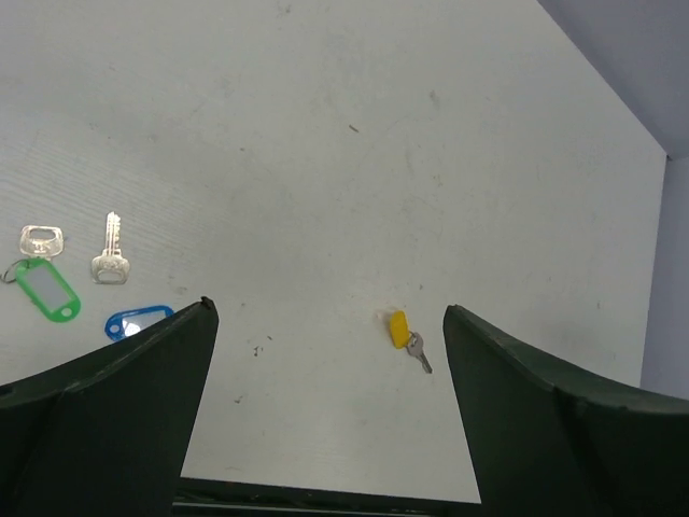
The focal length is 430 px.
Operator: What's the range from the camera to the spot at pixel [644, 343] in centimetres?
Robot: It's about 77.1 centimetres away.
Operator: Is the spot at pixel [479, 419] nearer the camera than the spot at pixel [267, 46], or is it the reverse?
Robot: the spot at pixel [479, 419]
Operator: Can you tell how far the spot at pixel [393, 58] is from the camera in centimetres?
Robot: Depth: 46.0 centimetres.
